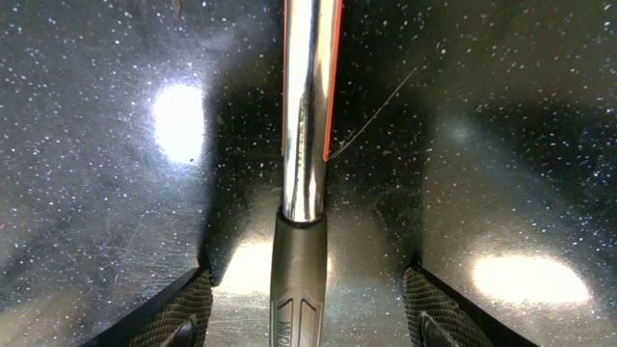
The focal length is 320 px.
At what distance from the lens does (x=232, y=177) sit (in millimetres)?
82

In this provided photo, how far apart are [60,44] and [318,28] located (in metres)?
0.06

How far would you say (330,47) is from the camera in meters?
0.06

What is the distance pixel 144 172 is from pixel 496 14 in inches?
3.50

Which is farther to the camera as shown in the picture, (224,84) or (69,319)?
(69,319)

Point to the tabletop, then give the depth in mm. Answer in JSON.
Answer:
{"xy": [97, 145], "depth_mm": 79}

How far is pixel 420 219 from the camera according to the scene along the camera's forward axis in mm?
86

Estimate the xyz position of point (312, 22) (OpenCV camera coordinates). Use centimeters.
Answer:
(0.1, -2.9, 6.0)

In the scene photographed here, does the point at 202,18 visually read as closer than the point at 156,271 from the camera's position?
Yes

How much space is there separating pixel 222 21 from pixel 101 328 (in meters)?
0.11

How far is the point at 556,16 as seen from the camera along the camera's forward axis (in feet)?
0.21

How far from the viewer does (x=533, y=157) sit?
77 mm

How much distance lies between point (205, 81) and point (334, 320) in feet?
0.28

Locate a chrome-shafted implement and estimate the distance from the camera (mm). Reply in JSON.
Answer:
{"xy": [307, 116], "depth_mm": 68}

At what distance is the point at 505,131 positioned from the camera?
7.4cm

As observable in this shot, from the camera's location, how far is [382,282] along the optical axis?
8.8cm

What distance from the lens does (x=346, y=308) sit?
102 mm

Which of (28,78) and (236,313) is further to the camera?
(236,313)

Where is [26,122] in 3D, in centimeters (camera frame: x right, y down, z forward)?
(-6.9, -1.3, 7.7)
